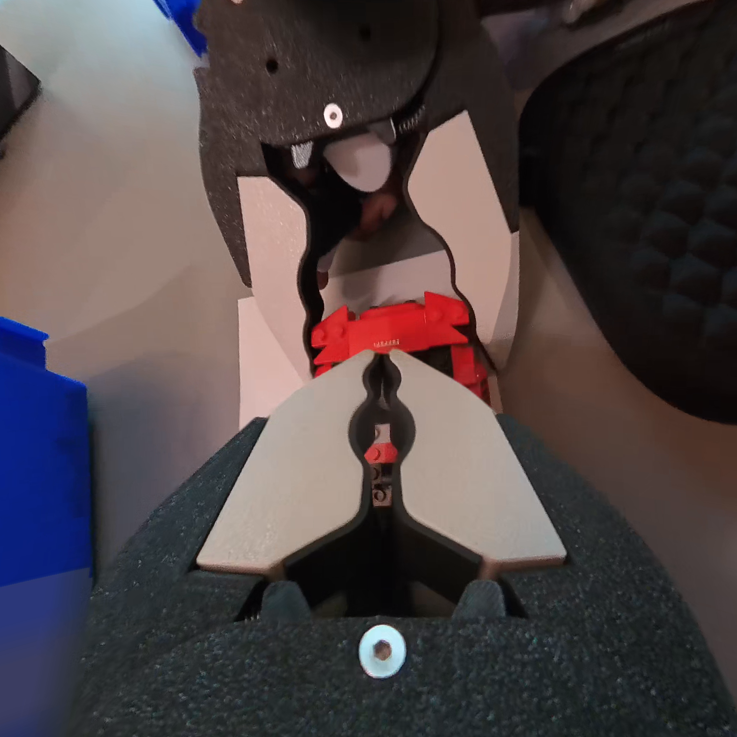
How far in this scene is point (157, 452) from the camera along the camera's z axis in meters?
0.212

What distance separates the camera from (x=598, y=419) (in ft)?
0.494

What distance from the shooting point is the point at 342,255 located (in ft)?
0.701

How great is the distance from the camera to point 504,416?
0.094 meters

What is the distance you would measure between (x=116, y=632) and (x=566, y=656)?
0.062 metres

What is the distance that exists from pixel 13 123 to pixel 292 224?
0.394 metres

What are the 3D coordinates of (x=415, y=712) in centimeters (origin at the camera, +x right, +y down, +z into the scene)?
(0.6, 3.9, 4.3)

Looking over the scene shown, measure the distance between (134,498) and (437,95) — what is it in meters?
0.226

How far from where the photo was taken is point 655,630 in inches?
2.05

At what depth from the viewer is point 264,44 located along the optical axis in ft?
0.404

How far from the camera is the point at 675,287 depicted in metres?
0.139

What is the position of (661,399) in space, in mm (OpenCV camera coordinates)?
(114, 12, 146)

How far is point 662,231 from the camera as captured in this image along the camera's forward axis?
14.6cm

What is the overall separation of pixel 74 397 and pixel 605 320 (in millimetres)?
268

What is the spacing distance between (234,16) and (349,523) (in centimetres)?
14.8

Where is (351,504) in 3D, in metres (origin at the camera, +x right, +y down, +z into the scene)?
(-0.003, 0.026, 0.073)

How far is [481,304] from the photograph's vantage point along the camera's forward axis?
0.469ft

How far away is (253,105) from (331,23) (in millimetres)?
33
